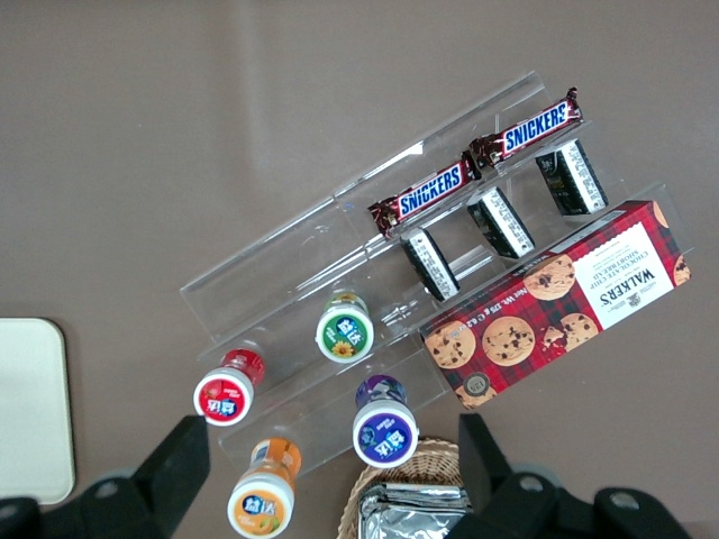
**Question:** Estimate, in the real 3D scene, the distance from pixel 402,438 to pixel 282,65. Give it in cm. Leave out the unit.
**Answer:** 45.4

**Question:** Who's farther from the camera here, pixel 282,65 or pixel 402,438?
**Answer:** pixel 282,65

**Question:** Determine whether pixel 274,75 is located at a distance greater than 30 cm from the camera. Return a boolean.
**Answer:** true

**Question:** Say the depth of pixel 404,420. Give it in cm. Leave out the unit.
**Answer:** 37.6

